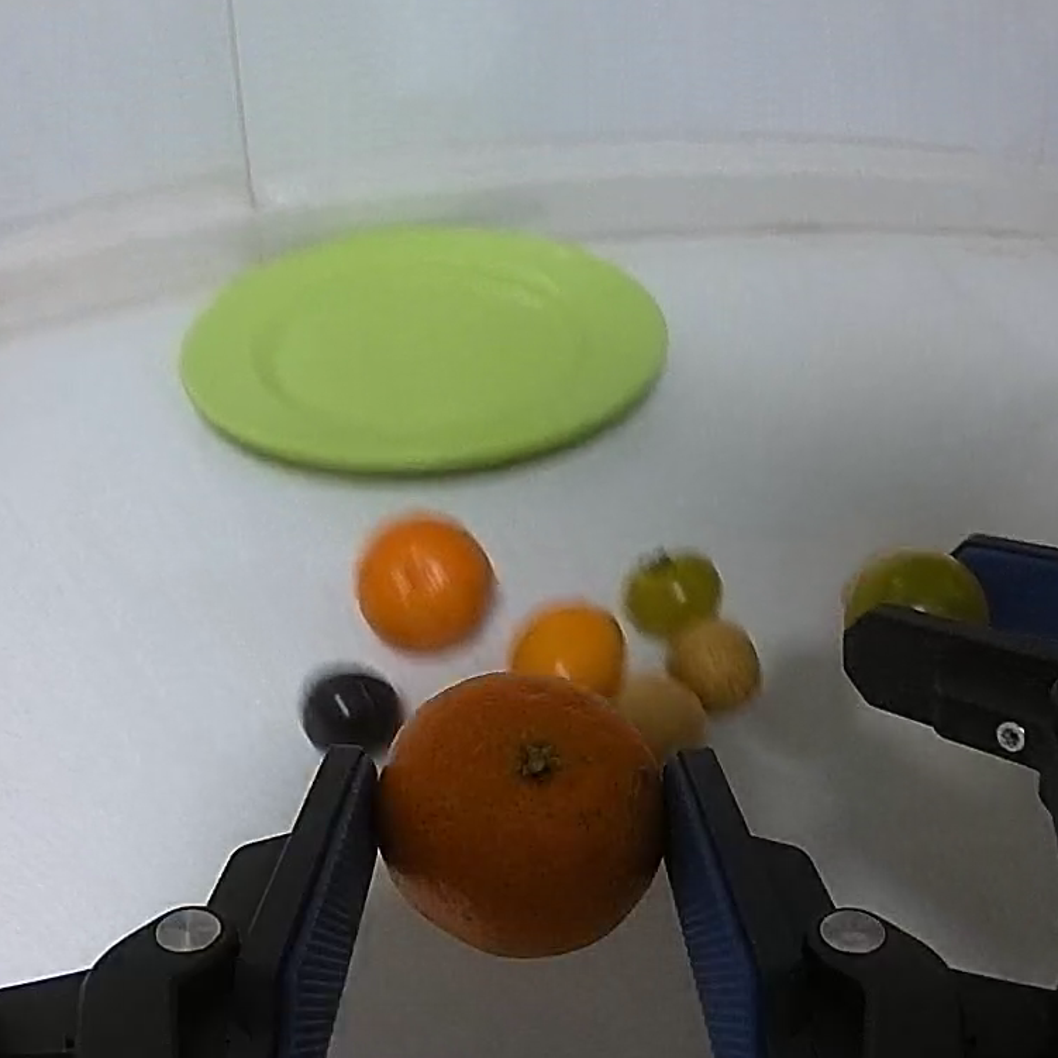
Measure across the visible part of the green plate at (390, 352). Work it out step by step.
Physical size: about 21.7 cm
Opposite edges: (180, 358), (665, 342)
Size in pixels = sqrt((665 - 180)^2 + (358 - 342)^2) = 485 px
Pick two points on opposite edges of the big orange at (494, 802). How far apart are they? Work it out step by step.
Physical size: about 3.6 cm
Opposite edges: (392, 755), (651, 875)
Size in pixels = sqrt((651 - 392)^2 + (875 - 755)^2) = 285 px
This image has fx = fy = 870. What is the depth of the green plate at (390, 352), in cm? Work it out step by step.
Distance = focal length * physical size / size in pixels = 870 * 21.7 / 485 = 38.9 cm
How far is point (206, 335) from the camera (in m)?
0.377
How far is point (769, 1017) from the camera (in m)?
0.068
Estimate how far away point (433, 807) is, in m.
0.102
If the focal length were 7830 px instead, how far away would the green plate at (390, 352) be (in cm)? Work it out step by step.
Distance = focal length * physical size / size in pixels = 7830 * 21.7 / 485 = 350.3 cm
